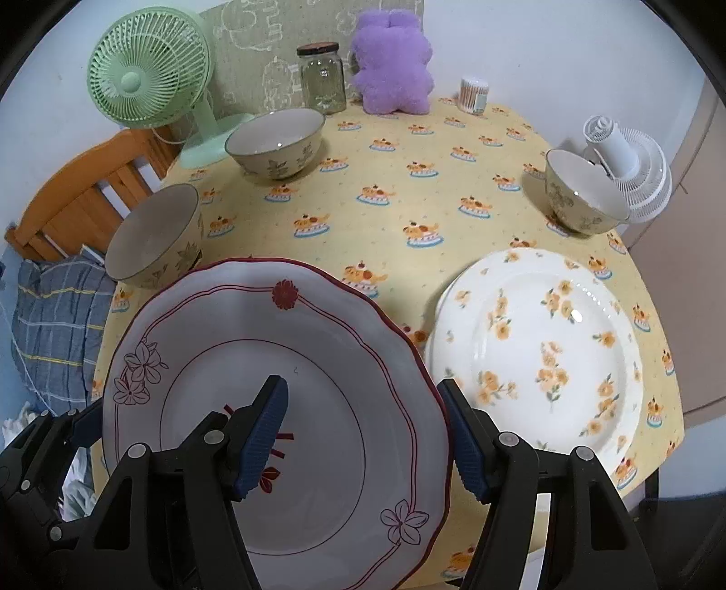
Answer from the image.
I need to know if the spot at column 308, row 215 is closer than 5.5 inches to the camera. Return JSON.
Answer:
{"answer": false}
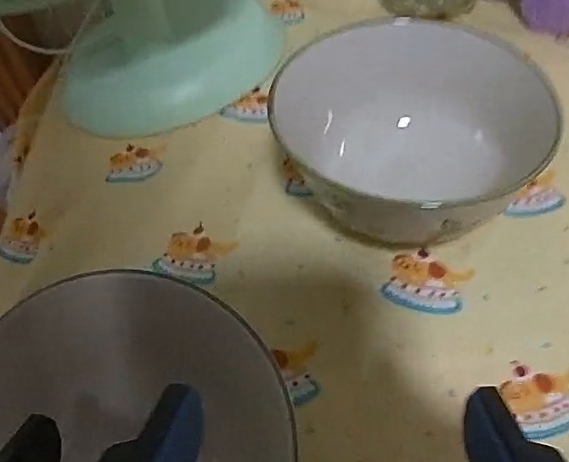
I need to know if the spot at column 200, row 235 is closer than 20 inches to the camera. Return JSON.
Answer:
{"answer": true}
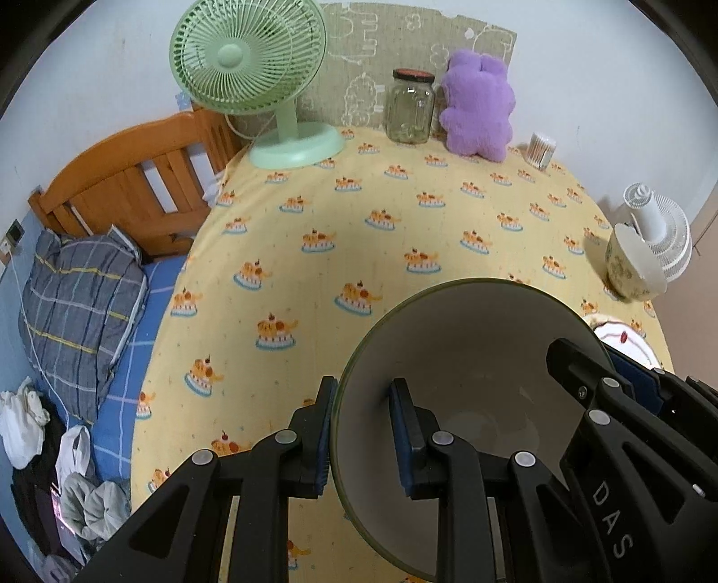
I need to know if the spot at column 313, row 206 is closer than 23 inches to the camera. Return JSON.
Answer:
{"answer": true}
